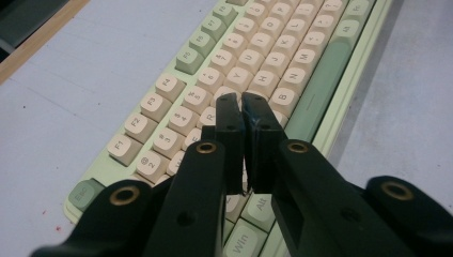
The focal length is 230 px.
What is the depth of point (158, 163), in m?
0.149
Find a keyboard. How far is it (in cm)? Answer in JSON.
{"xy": [283, 50], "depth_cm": 17.6}
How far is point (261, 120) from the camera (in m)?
0.089
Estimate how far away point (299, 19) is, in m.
0.184
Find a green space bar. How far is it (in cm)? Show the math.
Location: (302, 125)
Edge pixels: (308, 85), (331, 97)
Size in pixels = √((331 - 308)² + (97 - 85)²) = 26 px
Real size ≈ 1.7 cm
Depth = focal length · real size / size in pixels = 230 · 1.7 / 26 = 15.0 cm
